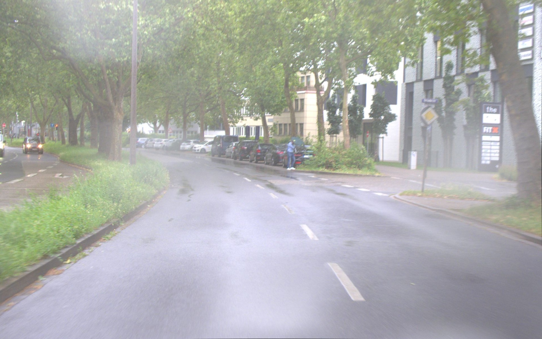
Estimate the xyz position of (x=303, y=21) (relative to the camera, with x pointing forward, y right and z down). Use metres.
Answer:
(56.21, 2.00, -8.32)

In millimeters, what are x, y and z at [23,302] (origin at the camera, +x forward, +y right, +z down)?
(9451, -2402, 1319)

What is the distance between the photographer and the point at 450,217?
66.2ft

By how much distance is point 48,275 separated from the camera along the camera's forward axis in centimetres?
1095

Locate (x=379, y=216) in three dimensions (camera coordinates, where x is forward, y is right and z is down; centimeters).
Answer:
(1987, 226, 103)

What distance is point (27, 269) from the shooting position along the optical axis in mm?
10034

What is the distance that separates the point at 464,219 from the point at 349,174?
2310 cm

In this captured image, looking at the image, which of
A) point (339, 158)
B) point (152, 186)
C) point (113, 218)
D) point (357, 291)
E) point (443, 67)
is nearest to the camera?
point (357, 291)

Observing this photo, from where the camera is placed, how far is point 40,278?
35.0ft

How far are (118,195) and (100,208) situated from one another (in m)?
3.12

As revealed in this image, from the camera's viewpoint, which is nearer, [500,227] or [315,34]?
[500,227]

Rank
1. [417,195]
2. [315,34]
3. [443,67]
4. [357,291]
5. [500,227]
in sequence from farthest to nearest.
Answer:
[443,67], [315,34], [417,195], [500,227], [357,291]

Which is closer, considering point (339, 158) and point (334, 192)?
point (334, 192)

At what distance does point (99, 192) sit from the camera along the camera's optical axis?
62.5 feet

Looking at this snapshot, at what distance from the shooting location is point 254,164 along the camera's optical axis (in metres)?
75.8

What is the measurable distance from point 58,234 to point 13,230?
725 mm

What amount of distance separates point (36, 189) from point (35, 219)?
2003 millimetres

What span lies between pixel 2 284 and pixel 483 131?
48.4 meters

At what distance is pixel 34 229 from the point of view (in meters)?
11.9

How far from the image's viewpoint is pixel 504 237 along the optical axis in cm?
1589

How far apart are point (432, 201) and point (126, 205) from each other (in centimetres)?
958

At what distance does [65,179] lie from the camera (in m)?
18.8
